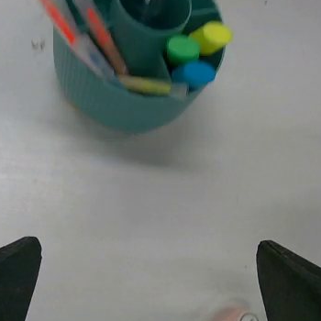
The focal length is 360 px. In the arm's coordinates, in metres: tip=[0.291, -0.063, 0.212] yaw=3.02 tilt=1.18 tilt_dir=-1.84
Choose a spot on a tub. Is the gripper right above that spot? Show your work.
Tub: pixel (117, 108)
Spot straight below the gripper: (84, 277)
Gap right in the picture ≈ 0.009 m
Gap up in the picture ≈ 0.131 m
Picture right, in the arm's axes = (cos(yaw), sin(yaw)) = (cos(3.02), sin(3.02)) = (-0.993, 0.121)
Picture up, in the arm's axes = (-sin(yaw), cos(yaw)) = (-0.121, -0.993)
Move = gap right × picture right + gap up × picture up = 0.009 × (-0.993, 0.121) + 0.131 × (-0.121, -0.993) = (-0.025, -0.129) m
Target = tip + move = (0.291, -0.063) + (-0.025, -0.129) = (0.266, -0.192) m
Length of the move = √((-0.025)² + (-0.129)²) = 0.131 m
Lined up (within 0.02 m)? 0.131 ≥ 0.02, so no
